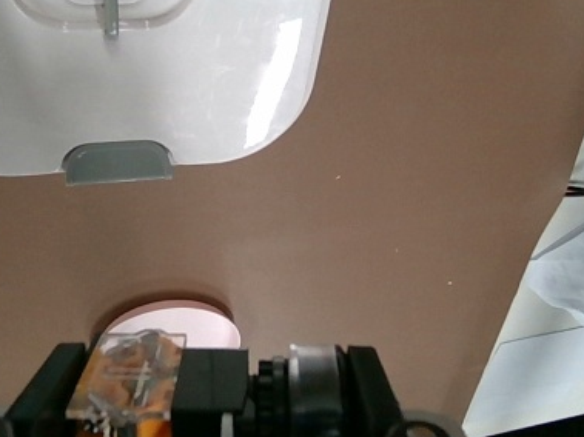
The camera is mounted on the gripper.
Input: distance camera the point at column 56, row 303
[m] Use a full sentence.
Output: In this image, the depth of the point at column 56, row 303 is roughly 0.670 meters.
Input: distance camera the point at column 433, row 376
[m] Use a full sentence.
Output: In this image, the depth of the point at column 433, row 376 is roughly 1.041 meters.
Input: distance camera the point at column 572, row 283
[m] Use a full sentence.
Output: In this image, the depth of the point at column 572, row 283 is roughly 0.914 meters.
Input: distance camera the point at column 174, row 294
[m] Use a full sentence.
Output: In this image, the depth of the point at column 174, row 294 is roughly 0.712 meters.
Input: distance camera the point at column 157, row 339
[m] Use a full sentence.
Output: In this image, the depth of the point at column 157, row 339 is roughly 0.155 meters.
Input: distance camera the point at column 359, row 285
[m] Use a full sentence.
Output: In this image, the depth of the point at column 359, row 285 is roughly 0.792 meters.
